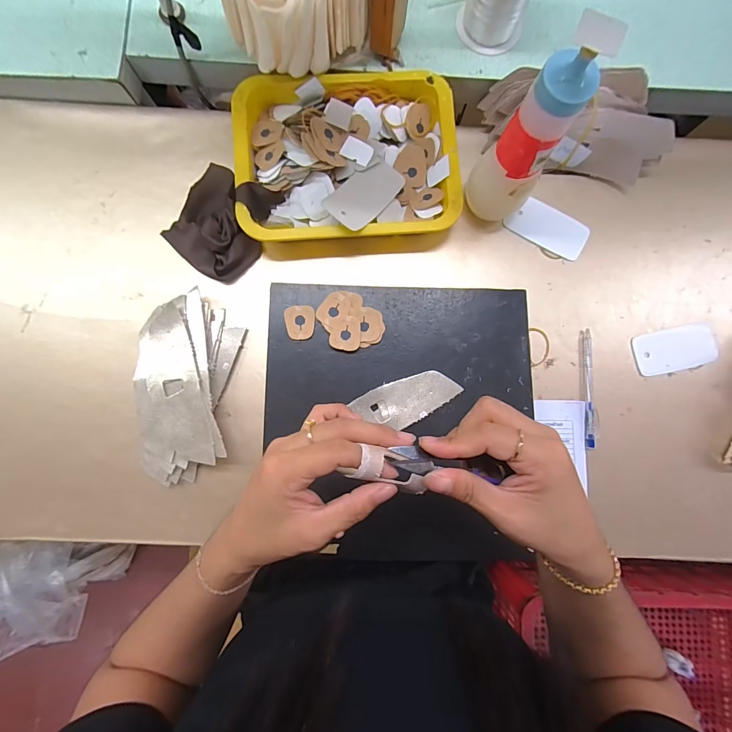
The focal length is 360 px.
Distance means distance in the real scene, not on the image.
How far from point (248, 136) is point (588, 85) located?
13.29 inches

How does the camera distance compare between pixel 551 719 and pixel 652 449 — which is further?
pixel 652 449

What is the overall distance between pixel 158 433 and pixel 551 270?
500mm

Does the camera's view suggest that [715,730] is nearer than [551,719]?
No

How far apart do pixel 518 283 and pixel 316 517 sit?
0.371 metres

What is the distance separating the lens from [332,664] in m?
0.217

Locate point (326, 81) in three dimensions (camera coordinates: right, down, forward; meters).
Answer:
(-0.046, -0.333, 0.419)

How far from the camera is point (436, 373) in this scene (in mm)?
404

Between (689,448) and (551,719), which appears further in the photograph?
(689,448)

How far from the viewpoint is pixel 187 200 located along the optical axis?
42.3 cm

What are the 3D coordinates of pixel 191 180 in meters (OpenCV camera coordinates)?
(-0.211, -0.223, 0.432)

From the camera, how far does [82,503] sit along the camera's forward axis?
1.338 feet

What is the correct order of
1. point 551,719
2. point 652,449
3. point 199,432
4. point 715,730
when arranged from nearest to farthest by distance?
1. point 551,719
2. point 199,432
3. point 652,449
4. point 715,730

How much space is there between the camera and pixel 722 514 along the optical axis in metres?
0.437

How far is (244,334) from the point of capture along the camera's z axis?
0.424m

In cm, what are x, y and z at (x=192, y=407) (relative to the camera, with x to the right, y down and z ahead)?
(-19.0, 4.5, 39.3)

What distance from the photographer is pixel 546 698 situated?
0.678ft

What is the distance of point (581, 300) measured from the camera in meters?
0.446

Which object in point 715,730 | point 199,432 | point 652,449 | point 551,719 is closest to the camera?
point 551,719

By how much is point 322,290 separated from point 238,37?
0.913 ft

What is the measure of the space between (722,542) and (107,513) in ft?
2.384

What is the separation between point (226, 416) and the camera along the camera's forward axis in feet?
1.376

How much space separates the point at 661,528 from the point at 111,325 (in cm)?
70.1
